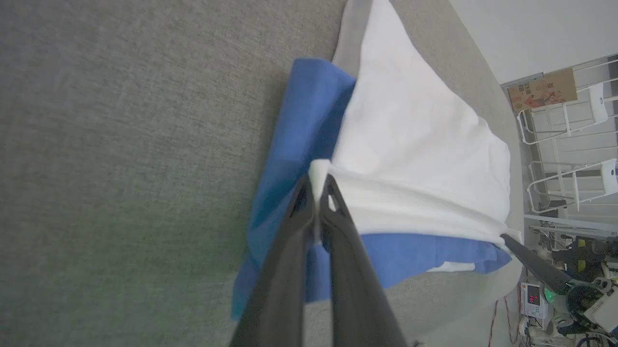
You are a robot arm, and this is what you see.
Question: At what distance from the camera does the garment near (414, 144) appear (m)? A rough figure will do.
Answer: 0.20 metres, roughly.

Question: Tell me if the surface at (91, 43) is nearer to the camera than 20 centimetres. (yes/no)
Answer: yes

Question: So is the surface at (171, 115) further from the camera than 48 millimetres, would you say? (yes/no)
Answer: yes

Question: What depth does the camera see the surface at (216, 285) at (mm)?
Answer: Its depth is about 108 millimetres.

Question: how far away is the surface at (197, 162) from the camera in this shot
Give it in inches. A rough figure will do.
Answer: Depth: 4 inches.

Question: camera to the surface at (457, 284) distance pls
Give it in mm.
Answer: Roughly 274 millimetres from the viewpoint.

